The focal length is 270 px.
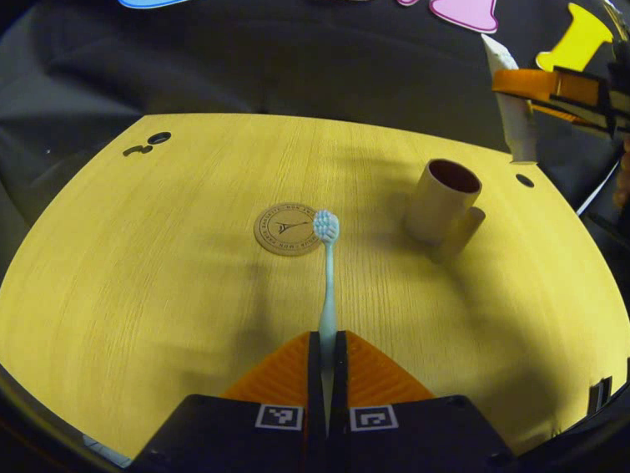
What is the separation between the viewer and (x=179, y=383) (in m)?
0.187

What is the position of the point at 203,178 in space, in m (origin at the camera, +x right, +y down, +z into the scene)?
(-0.175, -0.099, 0.381)

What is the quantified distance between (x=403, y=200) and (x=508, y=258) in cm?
20.2

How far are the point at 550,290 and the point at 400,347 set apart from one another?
304mm

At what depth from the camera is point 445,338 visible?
239 millimetres

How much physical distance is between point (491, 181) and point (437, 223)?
1.036 ft

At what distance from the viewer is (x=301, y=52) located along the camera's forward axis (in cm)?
38.5

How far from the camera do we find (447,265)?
31.0 cm

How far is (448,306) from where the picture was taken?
268 mm

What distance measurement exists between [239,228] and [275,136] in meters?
0.266

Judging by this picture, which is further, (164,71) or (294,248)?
(164,71)

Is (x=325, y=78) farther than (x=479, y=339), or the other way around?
(x=325, y=78)

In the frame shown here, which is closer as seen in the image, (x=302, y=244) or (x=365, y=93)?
(x=302, y=244)

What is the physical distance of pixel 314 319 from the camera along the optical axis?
0.251m

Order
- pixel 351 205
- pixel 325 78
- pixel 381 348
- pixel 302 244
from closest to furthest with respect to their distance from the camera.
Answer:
pixel 381 348 < pixel 302 244 < pixel 351 205 < pixel 325 78

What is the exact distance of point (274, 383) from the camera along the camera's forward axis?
0.093 metres

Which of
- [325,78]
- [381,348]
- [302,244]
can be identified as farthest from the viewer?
[325,78]

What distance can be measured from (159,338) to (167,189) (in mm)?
252

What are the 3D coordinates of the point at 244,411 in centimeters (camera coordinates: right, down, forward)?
(-2.4, 6.4, 6.7)

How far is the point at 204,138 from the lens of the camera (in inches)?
18.24

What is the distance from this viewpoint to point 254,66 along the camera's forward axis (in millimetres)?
412

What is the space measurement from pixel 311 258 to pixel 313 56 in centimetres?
41.7

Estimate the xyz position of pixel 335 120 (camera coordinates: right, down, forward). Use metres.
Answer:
(0.043, -0.296, 0.551)
